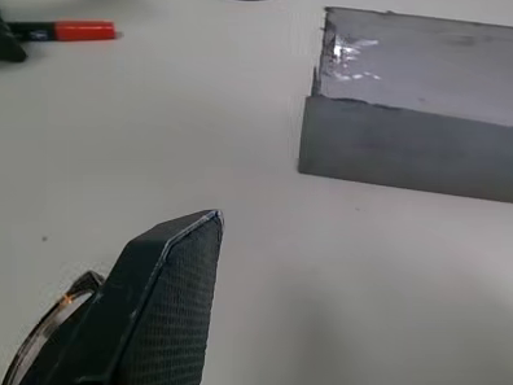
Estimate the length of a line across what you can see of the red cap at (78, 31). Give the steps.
Physical size ≈ 3.2 cm
Endpoints: (56, 31), (114, 31)
Apparent size = 114 - 56 = 58 px
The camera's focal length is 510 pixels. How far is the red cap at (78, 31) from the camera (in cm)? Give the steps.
Depth = focal length · physical size / apparent size = 510 · 3.2 / 58 = 28.1 cm
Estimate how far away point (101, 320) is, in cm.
6.1
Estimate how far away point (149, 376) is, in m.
0.064
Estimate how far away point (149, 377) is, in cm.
6.4
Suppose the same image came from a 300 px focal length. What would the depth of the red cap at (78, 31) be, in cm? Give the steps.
Depth = focal length · physical size / apparent size = 300 · 3.2 / 58 = 16.6 cm
